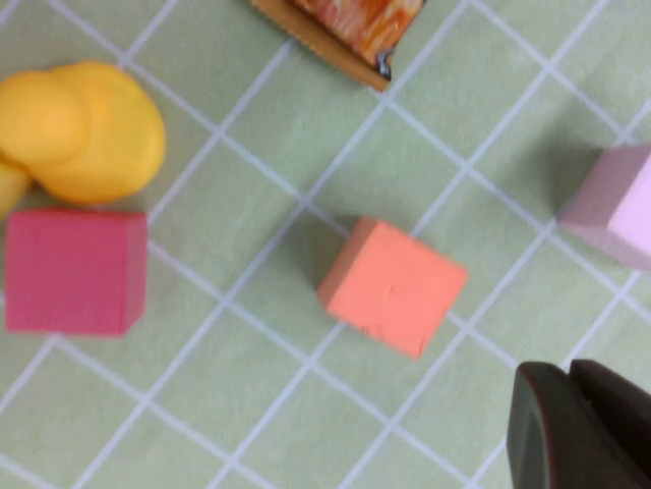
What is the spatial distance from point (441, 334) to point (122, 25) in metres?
0.166

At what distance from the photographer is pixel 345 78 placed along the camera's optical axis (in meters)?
0.230

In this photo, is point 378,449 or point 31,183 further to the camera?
point 378,449

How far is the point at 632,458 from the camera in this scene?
8.2 cm

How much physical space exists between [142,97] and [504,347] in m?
0.165

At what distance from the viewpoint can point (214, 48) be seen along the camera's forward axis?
0.226 m

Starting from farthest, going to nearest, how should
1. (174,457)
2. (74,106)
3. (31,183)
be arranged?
(174,457)
(31,183)
(74,106)

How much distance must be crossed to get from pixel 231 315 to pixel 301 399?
0.141 ft

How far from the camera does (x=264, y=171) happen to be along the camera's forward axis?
231 millimetres

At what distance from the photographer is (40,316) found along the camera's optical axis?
0.193 metres

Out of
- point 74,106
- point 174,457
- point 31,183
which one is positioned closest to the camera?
point 74,106

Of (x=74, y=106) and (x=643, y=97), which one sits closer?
(x=74, y=106)

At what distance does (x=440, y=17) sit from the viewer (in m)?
0.231

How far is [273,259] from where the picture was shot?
0.768ft

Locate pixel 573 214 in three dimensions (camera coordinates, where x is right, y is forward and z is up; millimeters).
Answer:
(96, 237, 15)

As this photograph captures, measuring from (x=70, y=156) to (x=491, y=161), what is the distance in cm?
15.1

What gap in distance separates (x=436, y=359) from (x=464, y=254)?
0.043 metres

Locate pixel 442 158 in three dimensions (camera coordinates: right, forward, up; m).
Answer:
(0.047, 0.237, 0.036)

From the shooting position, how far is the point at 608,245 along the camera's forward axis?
228 mm

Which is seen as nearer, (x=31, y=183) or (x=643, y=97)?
(x=31, y=183)

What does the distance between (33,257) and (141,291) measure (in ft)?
0.138

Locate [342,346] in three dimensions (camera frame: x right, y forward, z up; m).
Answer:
(0.008, 0.239, -0.037)

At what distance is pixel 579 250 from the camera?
24.5 cm
